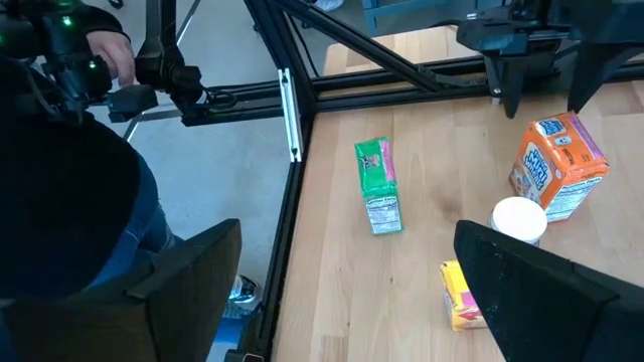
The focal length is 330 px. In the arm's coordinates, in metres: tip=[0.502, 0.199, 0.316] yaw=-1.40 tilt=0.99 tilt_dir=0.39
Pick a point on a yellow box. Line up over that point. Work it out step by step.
Yellow box: at (466, 318)
Spot straight below the gripper: (419, 350)
Offset right in the picture ≈ 0.051 m
Offset up in the picture ≈ 0.019 m
Picture right, in the arm's axes = (cos(yaw), sin(yaw)) = (cos(-1.40), sin(-1.40)) = (0.170, -0.985)
Picture up, in the arm's axes = (-sin(yaw), cos(yaw)) = (0.985, 0.170)
Move = offset right × picture right + offset up × picture up = 0.051 × (0.170, -0.985) + 0.019 × (0.985, 0.170) = (0.027, -0.047) m
Target = tip + move = (0.502, 0.199) + (0.027, -0.047) = (0.529, 0.152) m
Length of the move = √(0.027² + (-0.047)²) = 0.054 m
Lined up before the move (within 0.02 m)? 0.054 ≥ 0.02, so no
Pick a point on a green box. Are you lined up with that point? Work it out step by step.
Green box: at (378, 185)
Spot straight below the gripper: (419, 350)
Offset right in the picture ≈ -0.011 m
Offset up in the picture ≈ 0.145 m
Picture right, in the arm's axes = (cos(yaw), sin(yaw)) = (cos(-1.40), sin(-1.40)) = (0.170, -0.985)
Picture up, in the arm's axes = (-sin(yaw), cos(yaw)) = (0.985, 0.170)
Move = offset right × picture right + offset up × picture up = -0.011 × (0.170, -0.985) + 0.145 × (0.985, 0.170) = (0.141, 0.035) m
Target = tip + move = (0.502, 0.199) + (0.141, 0.035) = (0.643, 0.234) m
Length of the move = √(0.141² + 0.035²) = 0.145 m
Lined up (within 0.02 m)? 0.145 ≥ 0.02, so no
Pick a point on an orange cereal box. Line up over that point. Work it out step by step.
Orange cereal box: at (559, 169)
Spot straight below the gripper: (419, 350)
Offset right in the picture ≈ 0.159 m
Offset up in the picture ≈ 0.134 m
Picture right, in the arm's axes = (cos(yaw), sin(yaw)) = (cos(-1.40), sin(-1.40)) = (0.170, -0.985)
Picture up, in the arm's axes = (-sin(yaw), cos(yaw)) = (0.985, 0.170)
Move = offset right × picture right + offset up × picture up = 0.159 × (0.170, -0.985) + 0.134 × (0.985, 0.170) = (0.159, -0.134) m
Target = tip + move = (0.502, 0.199) + (0.159, -0.134) = (0.661, 0.065) m
Length of the move = √(0.159² + (-0.134)²) = 0.208 m
Lined up before the move (within 0.02 m)? 0.208 ≥ 0.02, so no
